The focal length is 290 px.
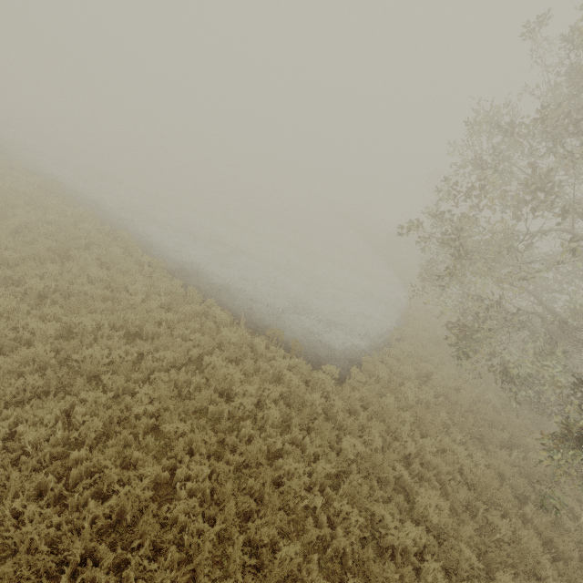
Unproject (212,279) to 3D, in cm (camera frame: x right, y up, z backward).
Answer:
(-344, 54, -1272)

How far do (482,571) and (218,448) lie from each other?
225 inches

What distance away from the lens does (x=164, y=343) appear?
7.66 metres

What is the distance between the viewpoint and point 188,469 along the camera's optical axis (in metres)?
5.14

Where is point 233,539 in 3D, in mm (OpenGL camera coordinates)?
(-937, -4022, -4723)

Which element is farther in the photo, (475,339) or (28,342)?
(475,339)

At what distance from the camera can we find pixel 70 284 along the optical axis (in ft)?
29.0

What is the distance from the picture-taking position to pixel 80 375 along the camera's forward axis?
6.32 meters

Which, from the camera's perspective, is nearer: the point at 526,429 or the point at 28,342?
the point at 28,342

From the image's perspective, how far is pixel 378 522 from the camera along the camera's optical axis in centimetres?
567

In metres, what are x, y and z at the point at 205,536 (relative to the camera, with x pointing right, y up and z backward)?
(-1.34, -3.82, -4.54)

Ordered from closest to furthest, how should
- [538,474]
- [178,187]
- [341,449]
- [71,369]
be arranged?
[71,369], [341,449], [538,474], [178,187]

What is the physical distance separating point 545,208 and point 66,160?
2700 cm

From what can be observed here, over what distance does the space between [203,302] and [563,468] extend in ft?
35.1

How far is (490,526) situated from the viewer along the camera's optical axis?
261 inches

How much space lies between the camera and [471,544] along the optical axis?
20.3 feet

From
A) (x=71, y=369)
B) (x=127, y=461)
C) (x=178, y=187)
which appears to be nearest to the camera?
(x=127, y=461)

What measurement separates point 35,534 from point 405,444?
24.1 ft

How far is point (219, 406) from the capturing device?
6.56 m

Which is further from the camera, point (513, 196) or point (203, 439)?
point (513, 196)

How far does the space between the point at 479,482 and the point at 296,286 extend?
1094cm

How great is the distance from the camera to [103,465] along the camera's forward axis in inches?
183
